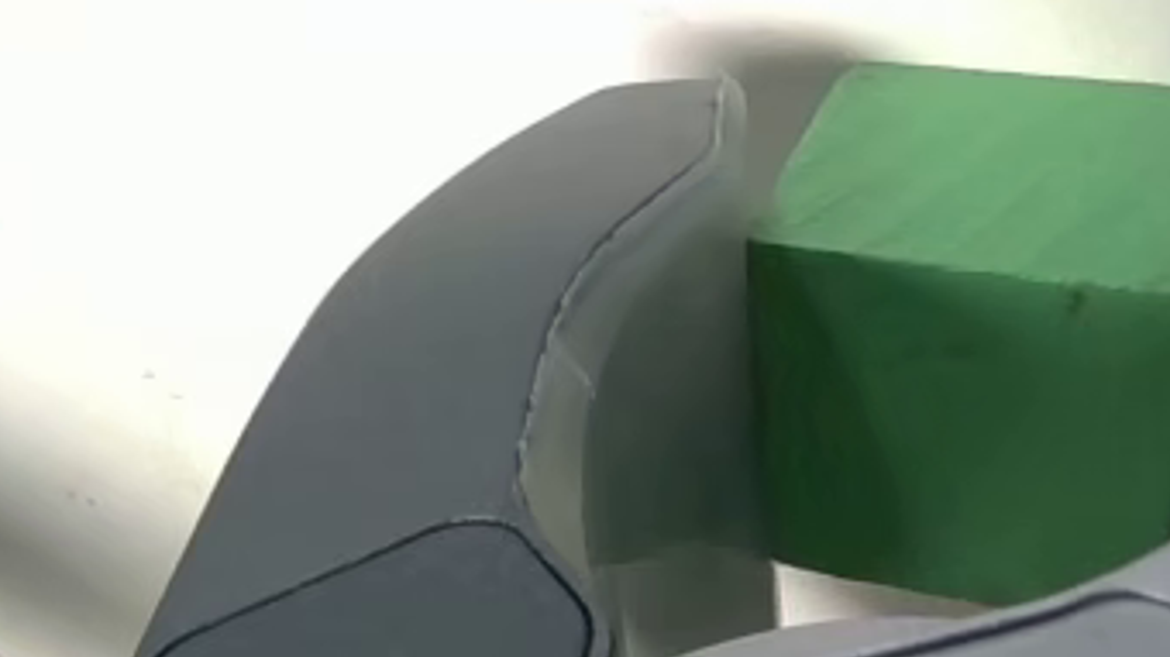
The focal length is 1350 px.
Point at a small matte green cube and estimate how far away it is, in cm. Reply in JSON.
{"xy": [979, 242], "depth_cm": 11.7}
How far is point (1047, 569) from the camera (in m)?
0.124
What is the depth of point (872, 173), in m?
0.128
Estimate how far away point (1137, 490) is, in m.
0.117
